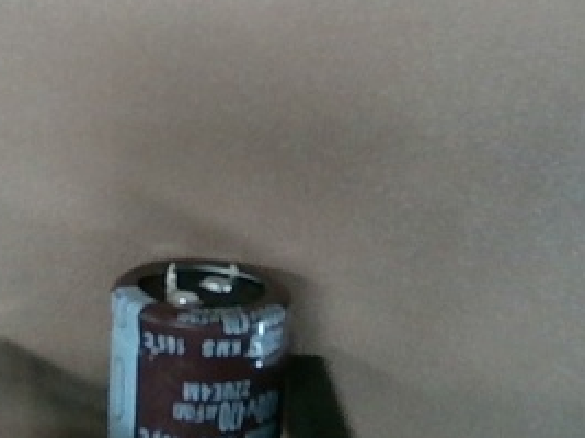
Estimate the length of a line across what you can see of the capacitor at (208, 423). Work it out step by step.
Actual size ≈ 2.7 cm
Opposite edges: (111, 421), (279, 426)
Size in the image = sqrt((279 - 111)^2 + (426 - 421)^2) = 168 px
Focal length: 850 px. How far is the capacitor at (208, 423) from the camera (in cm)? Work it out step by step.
Distance from the camera = focal length * actual size / size in the image = 850 * 2.7 / 168 = 13.7 cm
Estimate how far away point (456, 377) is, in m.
0.157
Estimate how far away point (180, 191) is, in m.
0.155
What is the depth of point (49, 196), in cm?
15.6
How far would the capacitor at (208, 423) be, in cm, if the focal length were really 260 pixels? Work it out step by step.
Distance from the camera = focal length * actual size / size in the image = 260 * 2.7 / 168 = 4.2 cm
